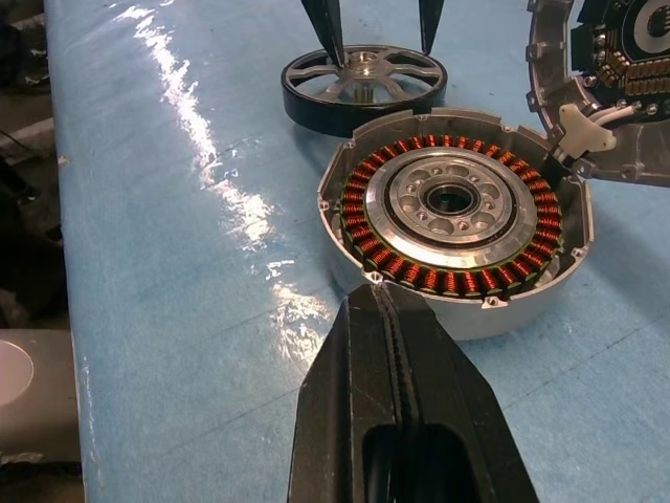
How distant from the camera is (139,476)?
5.33 inches

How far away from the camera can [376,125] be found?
0.18 meters

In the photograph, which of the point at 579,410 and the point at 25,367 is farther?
the point at 25,367

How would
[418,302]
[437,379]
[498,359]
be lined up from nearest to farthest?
[437,379]
[418,302]
[498,359]

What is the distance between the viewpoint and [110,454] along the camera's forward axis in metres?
0.14

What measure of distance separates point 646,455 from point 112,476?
0.559 feet

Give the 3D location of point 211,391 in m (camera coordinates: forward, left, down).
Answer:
(0.149, 0.042, 0.051)

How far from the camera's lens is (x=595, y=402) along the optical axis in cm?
13.6

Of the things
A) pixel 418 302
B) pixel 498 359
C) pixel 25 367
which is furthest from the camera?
pixel 25 367

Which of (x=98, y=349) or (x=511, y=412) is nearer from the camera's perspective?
(x=511, y=412)

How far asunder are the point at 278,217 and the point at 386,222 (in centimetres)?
6.4

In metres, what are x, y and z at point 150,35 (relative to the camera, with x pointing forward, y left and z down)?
(0.320, 0.138, -0.167)

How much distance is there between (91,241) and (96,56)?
0.623 feet

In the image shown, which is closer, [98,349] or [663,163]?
[663,163]

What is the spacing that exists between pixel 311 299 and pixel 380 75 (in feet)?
0.40

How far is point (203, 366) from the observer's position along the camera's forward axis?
0.15 meters

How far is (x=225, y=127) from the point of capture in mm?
242

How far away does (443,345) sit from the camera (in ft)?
0.24

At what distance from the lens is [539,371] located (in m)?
0.14

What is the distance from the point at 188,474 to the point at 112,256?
0.349ft

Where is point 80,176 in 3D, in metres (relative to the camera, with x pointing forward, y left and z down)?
(0.230, 0.138, -0.041)

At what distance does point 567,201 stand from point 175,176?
185 millimetres

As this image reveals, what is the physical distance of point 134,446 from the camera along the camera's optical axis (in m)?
0.14
